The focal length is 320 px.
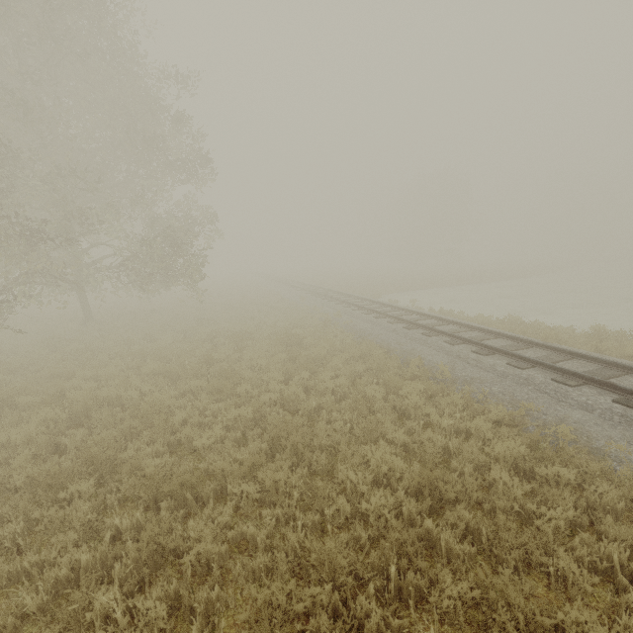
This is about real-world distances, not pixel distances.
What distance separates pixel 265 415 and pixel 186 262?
10699 mm

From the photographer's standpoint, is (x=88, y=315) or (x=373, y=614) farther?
(x=88, y=315)

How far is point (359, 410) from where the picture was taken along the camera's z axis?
7.05 meters

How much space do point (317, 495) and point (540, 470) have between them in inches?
135

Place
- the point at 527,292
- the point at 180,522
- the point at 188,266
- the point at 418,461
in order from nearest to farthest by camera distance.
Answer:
the point at 180,522, the point at 418,461, the point at 188,266, the point at 527,292

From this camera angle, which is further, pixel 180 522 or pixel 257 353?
pixel 257 353

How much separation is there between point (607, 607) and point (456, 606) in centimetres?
165

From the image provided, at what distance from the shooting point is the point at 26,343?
1437cm

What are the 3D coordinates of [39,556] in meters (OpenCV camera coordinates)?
(-3.77, 3.26, 4.30)

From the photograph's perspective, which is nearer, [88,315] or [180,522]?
[180,522]

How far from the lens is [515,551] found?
3748 millimetres

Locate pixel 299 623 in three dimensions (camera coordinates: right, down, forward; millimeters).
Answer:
(-171, 3034, 3127)

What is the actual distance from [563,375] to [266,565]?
25.7 feet

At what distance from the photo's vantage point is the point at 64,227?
521 inches

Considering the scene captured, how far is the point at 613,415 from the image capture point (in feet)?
20.1

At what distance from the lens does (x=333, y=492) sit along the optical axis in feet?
15.8

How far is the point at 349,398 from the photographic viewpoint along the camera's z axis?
8.11 m

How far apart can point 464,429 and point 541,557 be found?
101 inches

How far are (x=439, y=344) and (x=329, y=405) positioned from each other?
5.31m

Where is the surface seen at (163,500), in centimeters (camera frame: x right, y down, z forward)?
(-243, 293, 503)

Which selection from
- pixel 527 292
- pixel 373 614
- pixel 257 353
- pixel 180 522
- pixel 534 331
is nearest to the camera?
pixel 373 614
